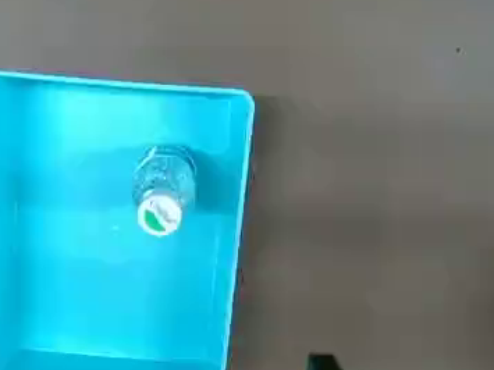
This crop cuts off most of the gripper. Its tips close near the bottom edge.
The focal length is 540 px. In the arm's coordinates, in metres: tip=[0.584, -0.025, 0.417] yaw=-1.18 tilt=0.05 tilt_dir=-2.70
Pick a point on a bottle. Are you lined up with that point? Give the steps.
Bottle: at (166, 171)
Where the gripper would land: (172, 199)
Gap right in the picture: about -0.008 m
Gap up in the picture: about 0.011 m
Picture right, in the arm's axes = (cos(yaw), sin(yaw)) = (cos(-1.18), sin(-1.18)) = (0.381, -0.925)
Picture up, in the arm's axes = (-sin(yaw), cos(yaw)) = (0.925, 0.381)
Move = gap right * picture right + gap up * picture up = -0.008 * (0.381, -0.925) + 0.011 * (0.925, 0.381) = (0.007, 0.012) m
New position = tip + move = (0.584, -0.025) + (0.007, 0.012) = (0.591, -0.013) m
Distance to move = sqrt(0.007^2 + 0.012^2) = 0.014 m
Lined up (within 0.02 m)? 0.014 < 0.02, so yes
